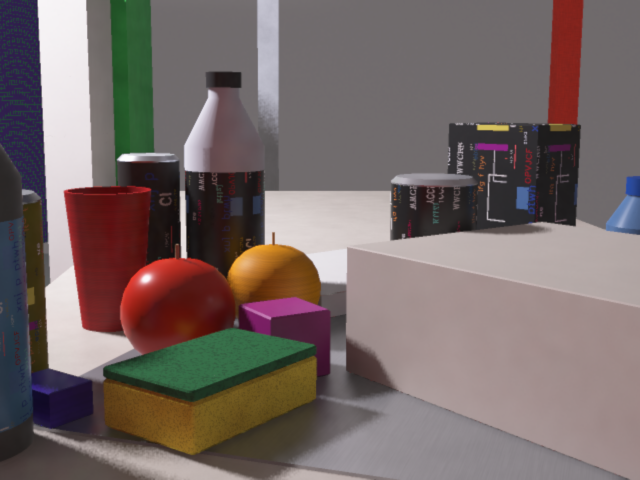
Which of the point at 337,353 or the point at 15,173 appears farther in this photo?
the point at 337,353

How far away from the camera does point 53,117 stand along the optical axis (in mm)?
1611

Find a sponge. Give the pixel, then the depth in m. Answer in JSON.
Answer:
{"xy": [208, 388], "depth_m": 0.438}

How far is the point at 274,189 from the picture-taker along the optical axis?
2246 mm

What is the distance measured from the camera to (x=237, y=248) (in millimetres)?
717

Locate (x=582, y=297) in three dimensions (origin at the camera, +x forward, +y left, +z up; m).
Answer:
(0.422, -0.128, -0.028)

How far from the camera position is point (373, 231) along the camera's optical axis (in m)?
1.227

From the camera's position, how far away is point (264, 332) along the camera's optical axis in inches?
21.46

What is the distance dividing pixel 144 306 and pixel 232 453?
0.494 ft

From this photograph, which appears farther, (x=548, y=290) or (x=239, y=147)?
(x=239, y=147)

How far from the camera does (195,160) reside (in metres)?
0.710

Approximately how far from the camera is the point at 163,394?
0.444 m

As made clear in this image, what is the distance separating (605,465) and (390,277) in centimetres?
17.1

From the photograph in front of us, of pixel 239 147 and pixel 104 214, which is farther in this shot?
pixel 239 147

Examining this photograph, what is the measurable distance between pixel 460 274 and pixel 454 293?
0.012m

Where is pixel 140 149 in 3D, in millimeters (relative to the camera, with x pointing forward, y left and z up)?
(2030, 422, 213)

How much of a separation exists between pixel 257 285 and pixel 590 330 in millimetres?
283

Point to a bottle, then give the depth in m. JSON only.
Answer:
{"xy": [224, 178], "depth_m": 0.705}

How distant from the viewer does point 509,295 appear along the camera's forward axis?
45.8cm
